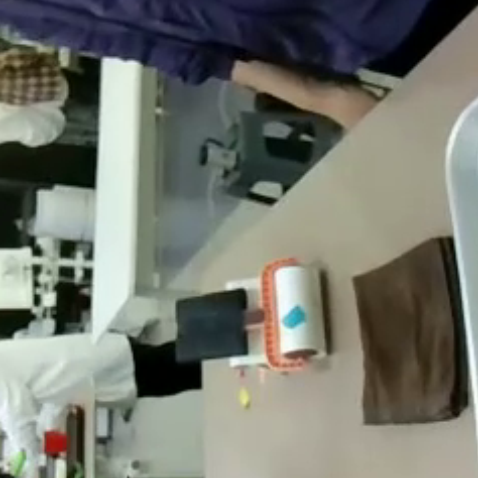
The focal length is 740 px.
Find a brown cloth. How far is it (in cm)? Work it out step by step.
Location: (406, 299)
Edge pixels: (405, 255), (417, 422)
Apparent size = √((417 - 405)² + (422 - 255)²) = 167 px
Physical size ≈ 15.9 cm
Distance from the camera = focal length × physical size / apparent size = 740 × 15.9 / 167 = 70.5 cm
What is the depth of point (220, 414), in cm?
116.5
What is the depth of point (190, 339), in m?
0.851
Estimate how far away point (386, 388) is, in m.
0.687
